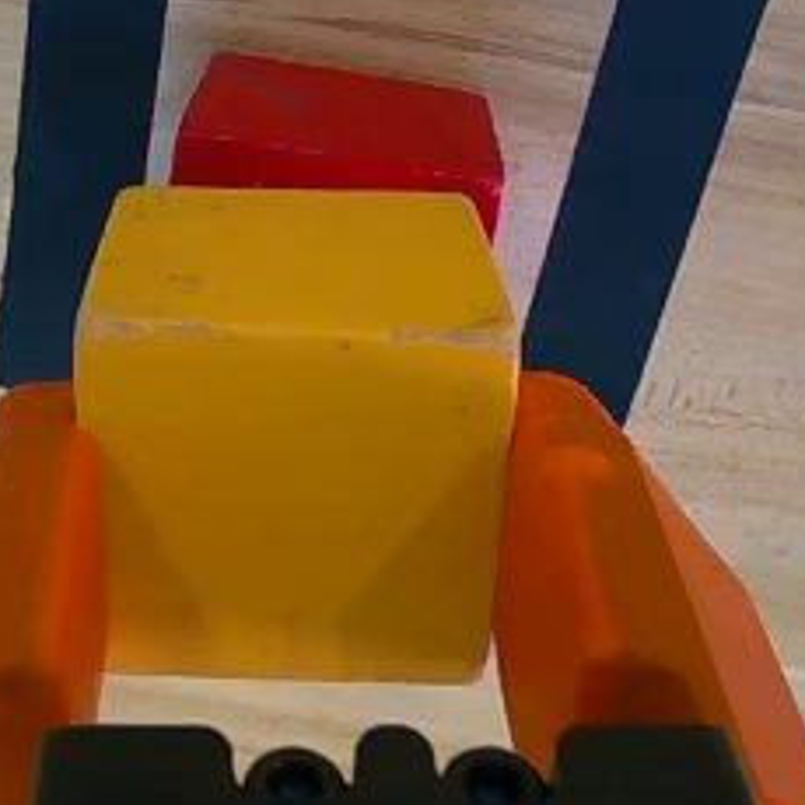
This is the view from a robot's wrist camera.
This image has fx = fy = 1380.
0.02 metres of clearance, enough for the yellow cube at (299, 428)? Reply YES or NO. NO
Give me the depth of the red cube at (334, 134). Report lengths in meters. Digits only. 0.172
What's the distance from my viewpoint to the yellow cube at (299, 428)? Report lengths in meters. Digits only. 0.128
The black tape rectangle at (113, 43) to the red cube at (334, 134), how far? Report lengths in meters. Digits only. 0.044
